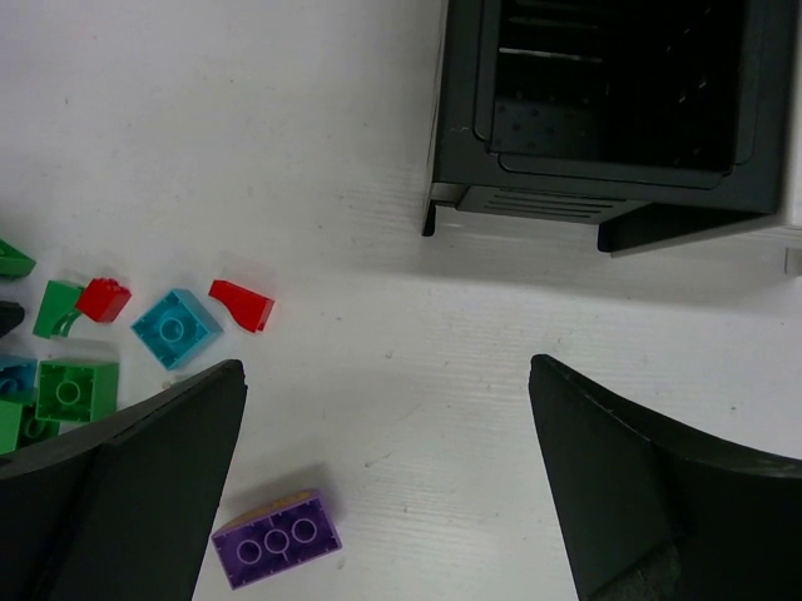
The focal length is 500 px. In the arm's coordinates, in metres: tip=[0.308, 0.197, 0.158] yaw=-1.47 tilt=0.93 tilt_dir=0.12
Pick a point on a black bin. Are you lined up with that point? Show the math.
Black bin: pixel (602, 113)
Going straight down, the gripper lands at: (400, 350)
Error right in the image ≈ 0.108 m
Error up in the image ≈ 0.125 m
Image right, in the arm's axes = (cos(yaw), sin(yaw)) = (cos(-1.47), sin(-1.47)) = (0.101, -0.995)
Image up, in the arm's axes = (-sin(yaw), cos(yaw)) = (0.995, 0.101)
Move = error right * image right + error up * image up = 0.108 * (0.101, -0.995) + 0.125 * (0.995, 0.101) = (0.135, -0.095) m
Goal = tip + move = (0.308, 0.197) + (0.135, -0.095) = (0.443, 0.102) m
Length of the move = sqrt(0.135^2 + (-0.095)^2) = 0.165 m
Lined up (within 0.02 m)? 0.165 >= 0.02, so no
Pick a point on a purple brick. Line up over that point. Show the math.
Purple brick: pixel (277, 540)
Going straight down, the gripper lands at: (400, 350)
Error right in the image ≈ -0.065 m
Error up in the image ≈ -0.100 m
Image right, in the arm's axes = (cos(yaw), sin(yaw)) = (cos(-1.47), sin(-1.47)) = (0.101, -0.995)
Image up, in the arm's axes = (-sin(yaw), cos(yaw)) = (0.995, 0.101)
Move = error right * image right + error up * image up = -0.065 * (0.101, -0.995) + (-0.100) * (0.995, 0.101) = (-0.106, 0.055) m
Goal = tip + move = (0.308, 0.197) + (-0.106, 0.055) = (0.202, 0.252) m
Length of the move = sqrt((-0.106)^2 + 0.055^2) = 0.119 m
Lined up before the move (within 0.02 m)? 0.119 >= 0.02, so no
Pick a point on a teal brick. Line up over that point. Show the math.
Teal brick: pixel (177, 328)
Going straight down, the gripper lands at: (400, 350)
Error right in the image ≈ -0.120 m
Error up in the image ≈ 0.013 m
Image right, in the arm's axes = (cos(yaw), sin(yaw)) = (cos(-1.47), sin(-1.47)) = (0.101, -0.995)
Image up, in the arm's axes = (-sin(yaw), cos(yaw)) = (0.995, 0.101)
Move = error right * image right + error up * image up = -0.120 * (0.101, -0.995) + 0.013 * (0.995, 0.101) = (0.001, 0.121) m
Goal = tip + move = (0.308, 0.197) + (0.001, 0.121) = (0.309, 0.318) m
Length of the move = sqrt(0.001^2 + 0.121^2) = 0.121 m
Lined up before the move (within 0.02 m)? 0.121 >= 0.02, so no
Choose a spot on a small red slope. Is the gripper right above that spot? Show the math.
Small red slope: pixel (241, 304)
Going straight down, the gripper lands at: (400, 350)
Error right in the image ≈ -0.086 m
Error up in the image ≈ 0.027 m
Image right, in the arm's axes = (cos(yaw), sin(yaw)) = (cos(-1.47), sin(-1.47)) = (0.101, -0.995)
Image up, in the arm's axes = (-sin(yaw), cos(yaw)) = (0.995, 0.101)
Move = error right * image right + error up * image up = -0.086 * (0.101, -0.995) + 0.027 * (0.995, 0.101) = (0.018, 0.088) m
Goal = tip + move = (0.308, 0.197) + (0.018, 0.088) = (0.326, 0.285) m
Length of the move = sqrt(0.018^2 + 0.088^2) = 0.090 m
Lined up (within 0.02 m)? 0.090 >= 0.02, so no
